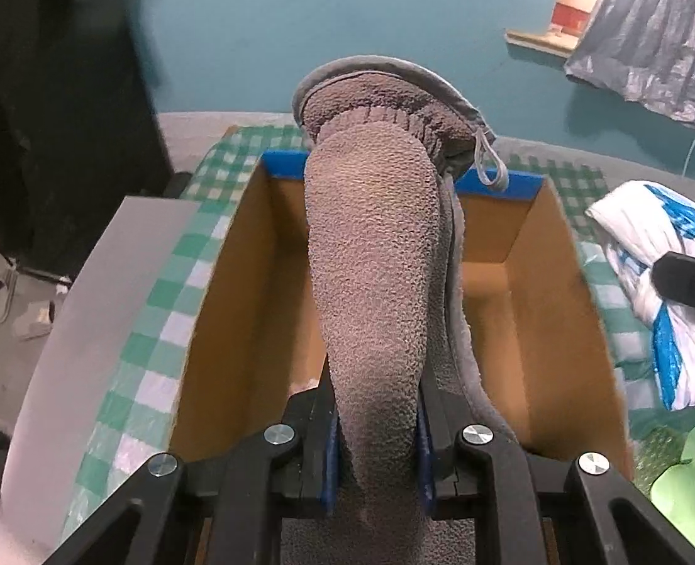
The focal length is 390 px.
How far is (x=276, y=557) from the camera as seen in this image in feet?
0.172

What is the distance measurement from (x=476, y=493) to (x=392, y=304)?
52 mm

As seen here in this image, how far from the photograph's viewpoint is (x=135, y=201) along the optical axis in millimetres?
405

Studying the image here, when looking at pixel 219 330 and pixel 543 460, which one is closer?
pixel 543 460

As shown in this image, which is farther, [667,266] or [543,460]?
[667,266]

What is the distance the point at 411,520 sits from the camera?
9.2 cm

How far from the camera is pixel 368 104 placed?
12.6cm

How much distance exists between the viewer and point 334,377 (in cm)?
9.5

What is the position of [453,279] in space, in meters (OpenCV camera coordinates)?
(0.036, -0.001, 0.129)

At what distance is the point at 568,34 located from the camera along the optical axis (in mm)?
719

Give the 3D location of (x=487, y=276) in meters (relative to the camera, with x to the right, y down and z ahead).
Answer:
(0.130, -0.005, 0.345)

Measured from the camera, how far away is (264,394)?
0.281 metres

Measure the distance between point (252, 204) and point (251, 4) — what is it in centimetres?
81.0

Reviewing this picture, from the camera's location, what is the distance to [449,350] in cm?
11.9

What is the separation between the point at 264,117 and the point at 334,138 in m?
1.038

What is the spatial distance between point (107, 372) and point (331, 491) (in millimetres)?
302

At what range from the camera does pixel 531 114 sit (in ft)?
2.918

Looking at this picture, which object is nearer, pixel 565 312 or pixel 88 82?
pixel 565 312

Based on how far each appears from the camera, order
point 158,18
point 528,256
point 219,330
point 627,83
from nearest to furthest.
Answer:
point 219,330, point 528,256, point 627,83, point 158,18

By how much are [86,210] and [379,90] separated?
3.394 ft

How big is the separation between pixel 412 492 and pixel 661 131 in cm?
126.4

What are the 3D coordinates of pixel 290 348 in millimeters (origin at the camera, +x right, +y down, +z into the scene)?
(-46, 53, 304)

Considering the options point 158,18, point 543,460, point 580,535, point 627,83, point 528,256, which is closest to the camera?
point 580,535
